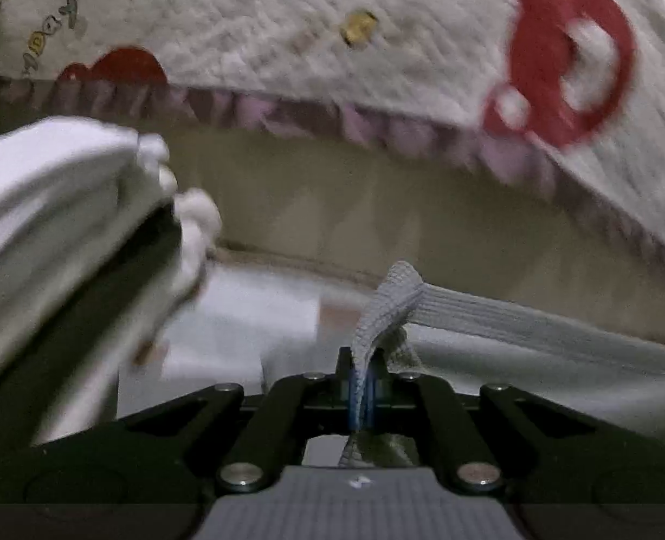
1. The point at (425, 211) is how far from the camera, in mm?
489 millimetres
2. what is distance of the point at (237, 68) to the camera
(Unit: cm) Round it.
41 centimetres
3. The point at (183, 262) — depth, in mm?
416 millimetres
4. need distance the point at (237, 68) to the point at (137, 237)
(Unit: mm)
225 millimetres
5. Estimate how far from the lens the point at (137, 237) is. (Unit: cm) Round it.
33 centimetres
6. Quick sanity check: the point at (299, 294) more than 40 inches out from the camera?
No
